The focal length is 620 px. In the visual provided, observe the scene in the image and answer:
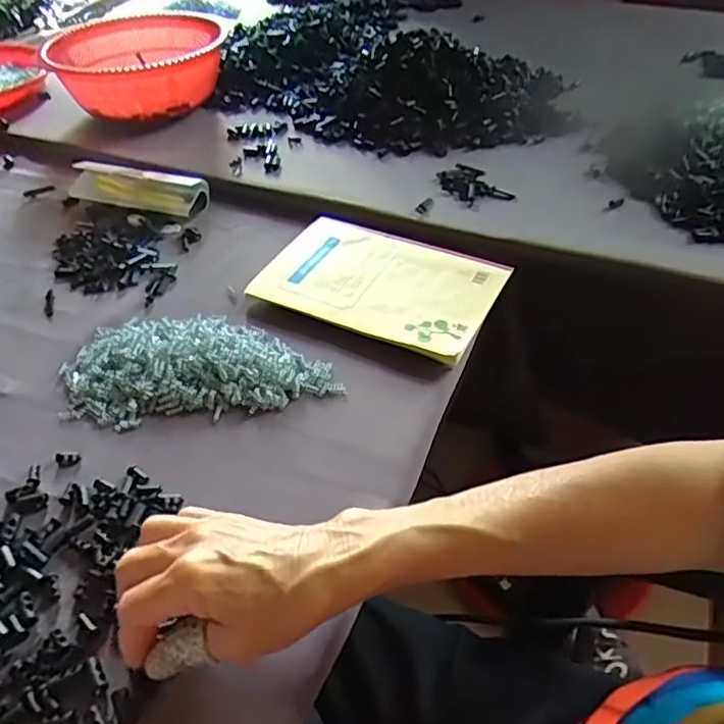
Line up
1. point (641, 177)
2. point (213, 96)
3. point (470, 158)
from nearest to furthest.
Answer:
point (641, 177)
point (470, 158)
point (213, 96)

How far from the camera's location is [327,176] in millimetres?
692

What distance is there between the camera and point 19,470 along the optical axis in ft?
1.43

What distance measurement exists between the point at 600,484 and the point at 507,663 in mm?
183

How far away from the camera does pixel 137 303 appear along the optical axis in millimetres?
581

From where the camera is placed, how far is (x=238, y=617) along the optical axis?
293mm

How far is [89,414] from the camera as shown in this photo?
474mm

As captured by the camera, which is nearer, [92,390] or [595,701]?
[595,701]

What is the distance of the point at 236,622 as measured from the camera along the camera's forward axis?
0.29 meters

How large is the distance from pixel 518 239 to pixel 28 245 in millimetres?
509

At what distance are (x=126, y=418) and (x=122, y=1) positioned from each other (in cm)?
114.6

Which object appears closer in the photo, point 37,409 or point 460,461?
point 37,409

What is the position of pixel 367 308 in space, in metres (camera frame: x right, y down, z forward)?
(0.005, -0.047, 0.539)

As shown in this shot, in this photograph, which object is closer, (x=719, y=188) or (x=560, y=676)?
(x=560, y=676)

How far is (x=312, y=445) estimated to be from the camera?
1.469ft

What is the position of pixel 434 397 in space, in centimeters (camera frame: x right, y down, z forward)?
(5.6, 2.7, 47.0)

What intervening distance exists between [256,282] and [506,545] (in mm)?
341

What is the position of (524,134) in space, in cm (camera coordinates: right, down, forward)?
(20.2, -28.3, 76.5)

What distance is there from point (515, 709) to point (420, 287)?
33.5cm

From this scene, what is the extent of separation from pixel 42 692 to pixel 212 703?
0.09 metres

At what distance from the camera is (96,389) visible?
48.6cm

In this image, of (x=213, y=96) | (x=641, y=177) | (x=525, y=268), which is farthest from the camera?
(x=213, y=96)

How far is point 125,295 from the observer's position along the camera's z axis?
1.932ft
